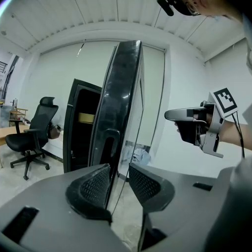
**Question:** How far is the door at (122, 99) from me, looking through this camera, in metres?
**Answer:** Around 0.088m.

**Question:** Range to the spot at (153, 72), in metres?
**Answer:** 1.128m.

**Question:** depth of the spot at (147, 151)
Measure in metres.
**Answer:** 1.269m.

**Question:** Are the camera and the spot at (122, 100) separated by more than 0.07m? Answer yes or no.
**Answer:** Yes.

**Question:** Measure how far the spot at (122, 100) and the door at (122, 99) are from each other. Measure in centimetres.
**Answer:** Looks like 0.2cm.

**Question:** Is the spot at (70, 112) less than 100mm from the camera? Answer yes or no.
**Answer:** No.

